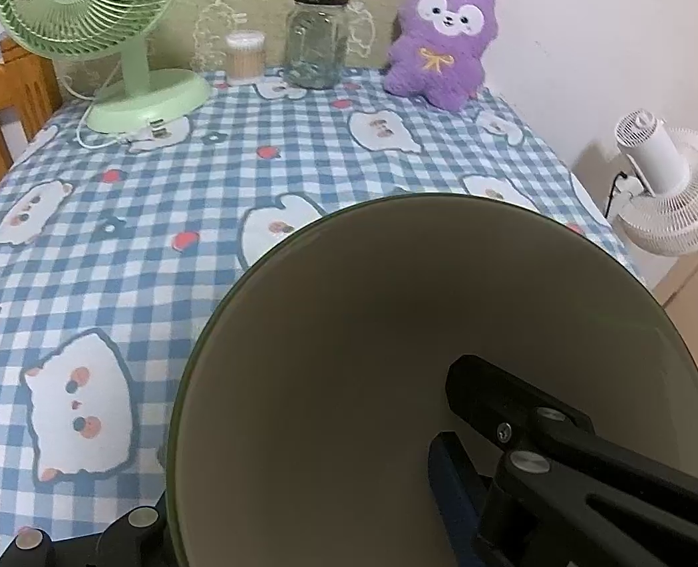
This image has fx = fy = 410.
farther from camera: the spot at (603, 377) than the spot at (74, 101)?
No.
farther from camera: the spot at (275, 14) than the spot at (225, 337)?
Yes.
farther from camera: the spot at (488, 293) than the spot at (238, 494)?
Yes.
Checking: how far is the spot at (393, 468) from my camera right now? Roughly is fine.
11 cm.
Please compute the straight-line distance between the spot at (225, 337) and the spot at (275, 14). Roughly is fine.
60 cm.
